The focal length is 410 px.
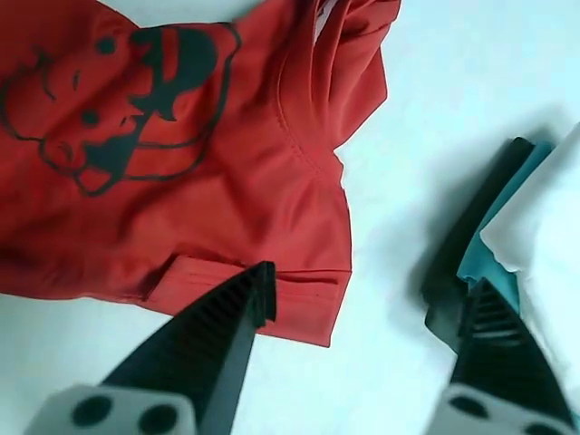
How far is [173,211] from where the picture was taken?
0.802ft

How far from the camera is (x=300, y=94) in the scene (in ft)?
0.823

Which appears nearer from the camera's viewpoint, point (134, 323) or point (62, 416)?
point (62, 416)

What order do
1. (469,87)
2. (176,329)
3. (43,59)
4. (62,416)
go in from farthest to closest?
1. (469,87)
2. (43,59)
3. (176,329)
4. (62,416)

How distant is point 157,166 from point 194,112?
40mm

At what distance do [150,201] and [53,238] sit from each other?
6.0cm

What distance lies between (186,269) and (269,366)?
8.7 cm

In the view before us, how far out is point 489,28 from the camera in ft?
0.945

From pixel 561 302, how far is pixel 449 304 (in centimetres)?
6.1

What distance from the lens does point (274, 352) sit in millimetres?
273

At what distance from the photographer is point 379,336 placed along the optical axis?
11.15 inches

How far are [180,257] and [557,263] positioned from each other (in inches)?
8.52

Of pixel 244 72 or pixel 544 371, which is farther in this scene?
pixel 244 72

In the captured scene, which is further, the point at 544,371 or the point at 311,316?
the point at 311,316

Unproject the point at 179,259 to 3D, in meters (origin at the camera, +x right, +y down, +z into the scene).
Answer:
(-0.073, 0.025, 0.248)

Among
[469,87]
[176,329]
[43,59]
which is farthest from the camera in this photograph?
[469,87]

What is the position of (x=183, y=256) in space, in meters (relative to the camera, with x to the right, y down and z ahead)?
(-0.071, 0.023, 0.250)

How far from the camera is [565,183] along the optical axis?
9.64 inches

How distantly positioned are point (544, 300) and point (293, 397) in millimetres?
166

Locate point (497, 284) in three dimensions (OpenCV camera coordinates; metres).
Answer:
(0.115, 0.039, 0.239)

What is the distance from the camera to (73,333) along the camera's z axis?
0.252 metres

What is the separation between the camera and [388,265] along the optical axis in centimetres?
28.2

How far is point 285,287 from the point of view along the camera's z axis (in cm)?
26.6
